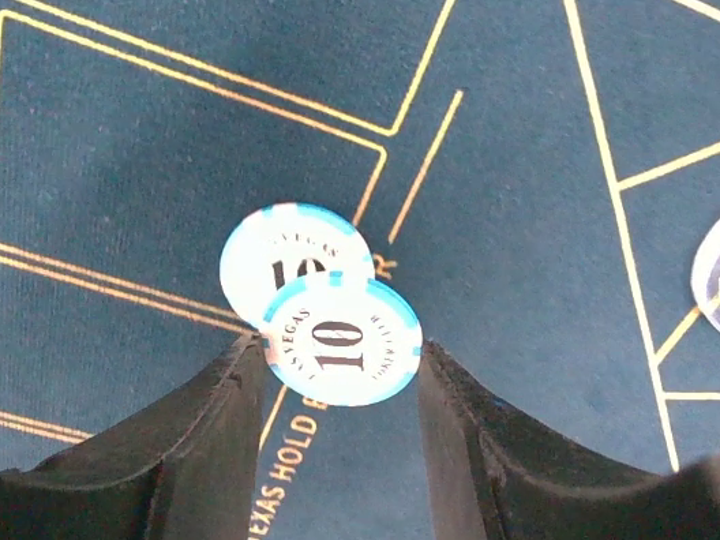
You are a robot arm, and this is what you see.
Depth-wise, pixel (164,220) exceeds pixel (242,509) by 0.045 metres.
The estimated depth of pixel (667,158) from the camera is 0.141 metres.
The depth of pixel (692,48) is 0.128 metres.
The actual distance between pixel (242,509) and pixel (667,158) is close to 0.123 metres.
